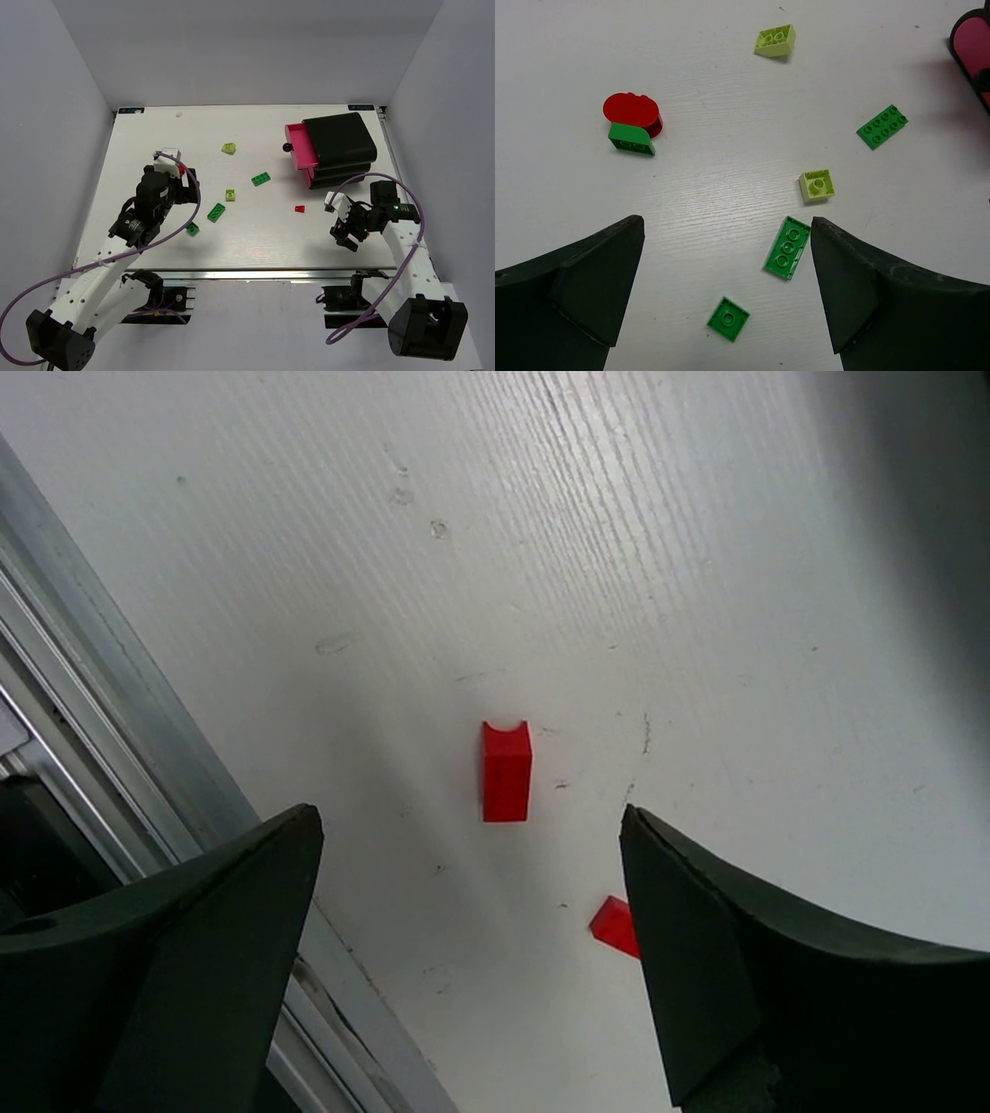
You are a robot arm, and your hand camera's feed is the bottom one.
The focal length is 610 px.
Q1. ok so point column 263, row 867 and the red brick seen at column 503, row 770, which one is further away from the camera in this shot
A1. Between point column 263, row 867 and the red brick seen at column 503, row 770, the more distant from the lens is the red brick seen at column 503, row 770.

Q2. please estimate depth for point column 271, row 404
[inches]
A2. Looking through the camera, point column 271, row 404 is about 7.2 in away.

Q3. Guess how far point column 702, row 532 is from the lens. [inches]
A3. In this image, the depth of point column 702, row 532 is roughly 7.9 in.

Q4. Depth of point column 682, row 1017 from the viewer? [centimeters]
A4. The distance from the camera to point column 682, row 1017 is 10.1 cm.

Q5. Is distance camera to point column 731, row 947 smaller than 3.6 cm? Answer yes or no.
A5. No.

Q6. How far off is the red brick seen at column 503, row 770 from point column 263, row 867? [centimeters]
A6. The vector from point column 263, row 867 to the red brick seen at column 503, row 770 has a length of 10.7 cm.

